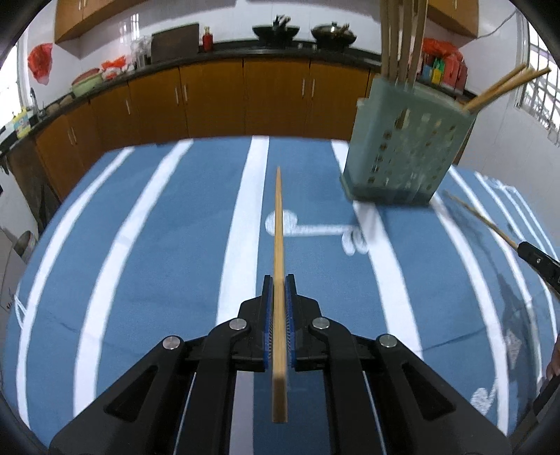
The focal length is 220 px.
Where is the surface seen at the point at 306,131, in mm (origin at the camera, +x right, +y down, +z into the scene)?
(179, -625, 1304)

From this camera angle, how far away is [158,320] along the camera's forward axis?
0.456 feet

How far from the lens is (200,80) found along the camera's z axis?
981 millimetres

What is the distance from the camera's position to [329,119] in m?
1.243

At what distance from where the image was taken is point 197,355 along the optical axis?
0.063 meters

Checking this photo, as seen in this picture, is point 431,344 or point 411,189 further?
point 411,189

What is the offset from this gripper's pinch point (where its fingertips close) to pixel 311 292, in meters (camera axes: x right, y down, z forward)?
(0.026, 0.017, 0.035)

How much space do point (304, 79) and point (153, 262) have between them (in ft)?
4.160

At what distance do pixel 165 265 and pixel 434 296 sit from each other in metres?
0.252

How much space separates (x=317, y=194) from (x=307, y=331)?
0.193 metres

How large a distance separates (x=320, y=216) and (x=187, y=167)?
0.644 feet

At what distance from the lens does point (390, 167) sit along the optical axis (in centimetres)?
20.6

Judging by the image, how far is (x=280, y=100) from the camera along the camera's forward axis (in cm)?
113.6

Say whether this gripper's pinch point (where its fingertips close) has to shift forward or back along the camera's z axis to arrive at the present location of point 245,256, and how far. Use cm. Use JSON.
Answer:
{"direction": "forward", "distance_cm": 5.6}

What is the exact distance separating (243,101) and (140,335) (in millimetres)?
1301

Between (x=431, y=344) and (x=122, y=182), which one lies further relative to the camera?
(x=122, y=182)

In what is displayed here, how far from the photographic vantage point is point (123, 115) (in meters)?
1.024

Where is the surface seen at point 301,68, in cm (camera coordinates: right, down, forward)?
(12.9, -90.5, 98.6)

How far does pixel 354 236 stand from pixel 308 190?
0.259ft

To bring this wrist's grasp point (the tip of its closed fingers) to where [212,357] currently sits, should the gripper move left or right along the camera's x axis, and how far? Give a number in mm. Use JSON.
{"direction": "left", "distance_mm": 21}

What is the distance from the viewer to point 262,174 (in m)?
0.269

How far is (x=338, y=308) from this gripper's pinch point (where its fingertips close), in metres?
0.060

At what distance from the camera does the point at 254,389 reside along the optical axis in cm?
11.3

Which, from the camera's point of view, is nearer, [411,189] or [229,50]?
[411,189]

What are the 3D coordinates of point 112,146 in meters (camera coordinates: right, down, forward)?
(-1.247, -0.600, 1.173)

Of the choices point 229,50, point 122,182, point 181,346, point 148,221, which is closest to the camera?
point 181,346

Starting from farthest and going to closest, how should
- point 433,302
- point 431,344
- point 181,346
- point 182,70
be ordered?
point 182,70
point 433,302
point 431,344
point 181,346
